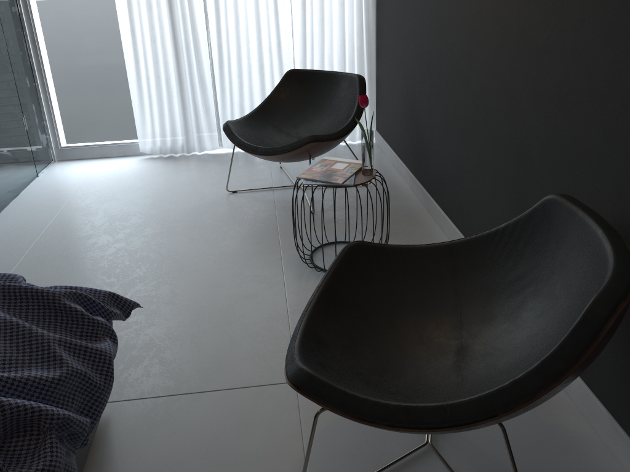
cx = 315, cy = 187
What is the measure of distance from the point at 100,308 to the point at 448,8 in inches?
78.7

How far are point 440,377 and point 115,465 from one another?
3.12 ft

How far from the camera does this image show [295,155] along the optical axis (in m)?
3.02

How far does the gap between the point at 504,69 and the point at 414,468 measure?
1389 millimetres

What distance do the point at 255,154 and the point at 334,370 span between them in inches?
73.8

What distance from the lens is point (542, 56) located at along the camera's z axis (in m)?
1.74

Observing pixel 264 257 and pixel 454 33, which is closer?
pixel 454 33

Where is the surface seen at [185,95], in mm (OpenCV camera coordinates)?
(-968, -689, 4064)

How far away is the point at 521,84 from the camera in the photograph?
1.90 m

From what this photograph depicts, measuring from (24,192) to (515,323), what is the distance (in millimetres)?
3277

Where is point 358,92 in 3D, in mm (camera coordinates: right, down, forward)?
(265, -574, 3278)

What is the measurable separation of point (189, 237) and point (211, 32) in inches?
69.0

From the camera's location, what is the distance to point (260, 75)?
13.3ft

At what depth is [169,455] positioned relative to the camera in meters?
1.57

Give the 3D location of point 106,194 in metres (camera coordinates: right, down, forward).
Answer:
(-1.35, 0.04, 3.51)

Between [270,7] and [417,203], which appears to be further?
[270,7]

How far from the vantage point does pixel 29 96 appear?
3839 mm

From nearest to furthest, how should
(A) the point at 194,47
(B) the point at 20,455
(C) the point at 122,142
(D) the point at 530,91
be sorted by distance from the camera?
(B) the point at 20,455, (D) the point at 530,91, (A) the point at 194,47, (C) the point at 122,142

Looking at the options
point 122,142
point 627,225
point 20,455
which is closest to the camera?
point 20,455

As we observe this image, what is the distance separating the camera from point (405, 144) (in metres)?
3.49

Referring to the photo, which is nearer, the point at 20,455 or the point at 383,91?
the point at 20,455

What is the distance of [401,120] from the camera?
3.53 m

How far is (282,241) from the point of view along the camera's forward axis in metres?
2.80
